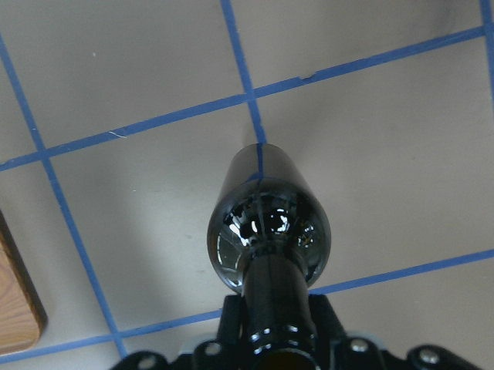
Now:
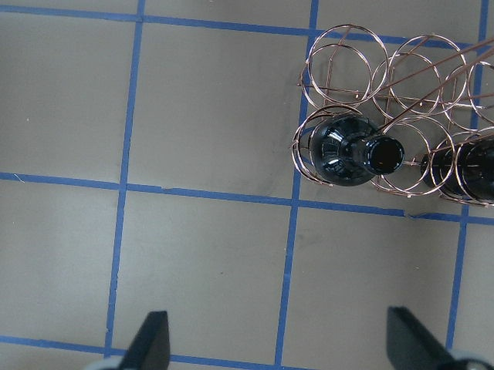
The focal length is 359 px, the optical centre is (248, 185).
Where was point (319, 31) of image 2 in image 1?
out of view
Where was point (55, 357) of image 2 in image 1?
hidden
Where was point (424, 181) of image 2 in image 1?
out of view
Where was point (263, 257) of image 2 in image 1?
[462, 118]
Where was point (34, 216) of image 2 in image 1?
[155, 173]
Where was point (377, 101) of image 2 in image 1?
out of view
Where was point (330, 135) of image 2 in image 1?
out of view
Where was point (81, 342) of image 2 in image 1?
hidden
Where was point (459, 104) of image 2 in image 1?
out of view
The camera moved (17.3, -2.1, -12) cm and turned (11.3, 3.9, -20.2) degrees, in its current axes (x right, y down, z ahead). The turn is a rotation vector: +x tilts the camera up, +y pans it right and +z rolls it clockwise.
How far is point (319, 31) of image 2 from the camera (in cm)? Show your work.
Match in image 1: out of view, so can't triangulate
Depth ~ 49.7 cm
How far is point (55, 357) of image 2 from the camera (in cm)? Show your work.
Match in image 1: hidden, so can't triangulate
Depth ~ 51.8 cm
